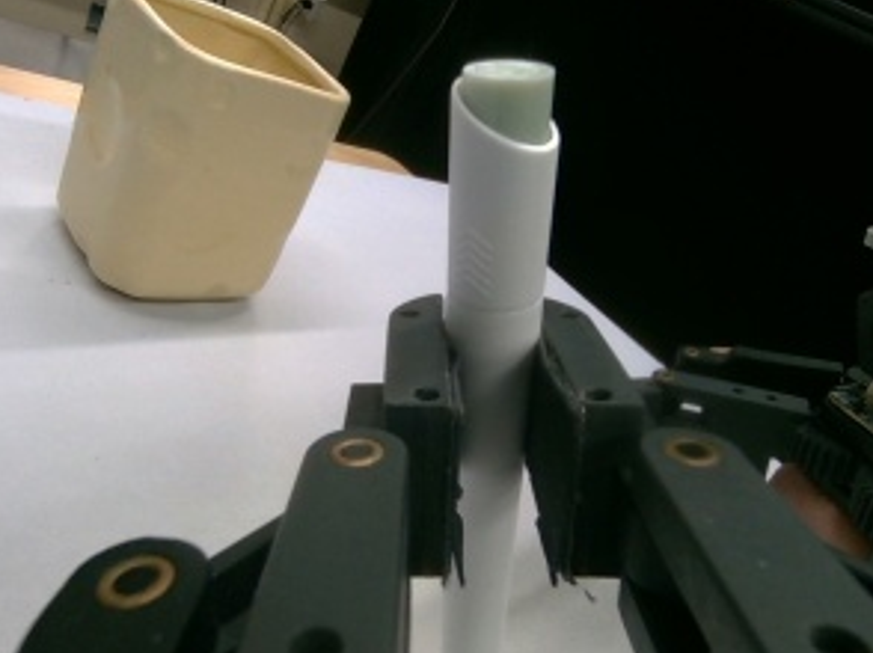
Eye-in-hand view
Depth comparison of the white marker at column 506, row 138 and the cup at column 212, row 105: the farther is the cup.
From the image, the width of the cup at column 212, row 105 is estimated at 9.4 cm.
